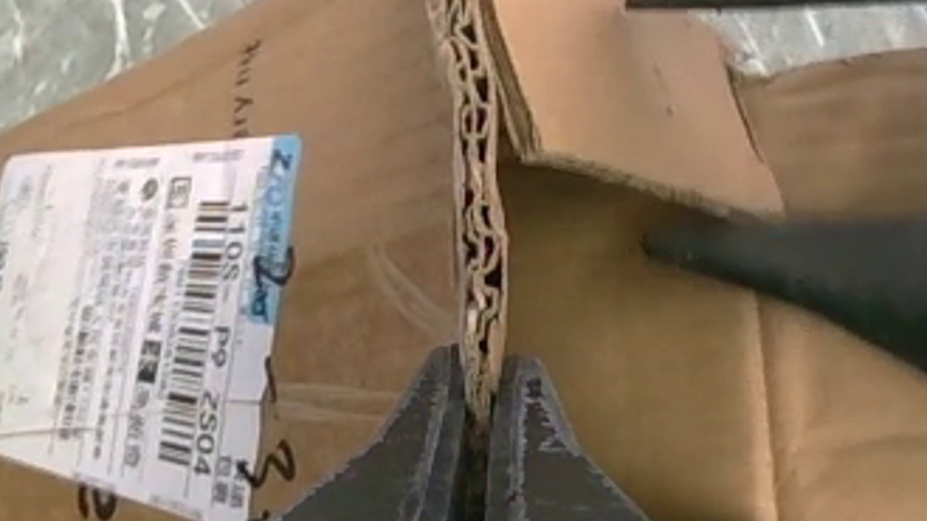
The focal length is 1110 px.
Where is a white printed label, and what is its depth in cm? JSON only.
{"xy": [136, 266], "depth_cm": 21.1}
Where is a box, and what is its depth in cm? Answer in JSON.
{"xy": [618, 139], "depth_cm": 20.4}
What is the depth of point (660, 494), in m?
0.256
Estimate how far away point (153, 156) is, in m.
0.219
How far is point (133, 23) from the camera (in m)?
0.412
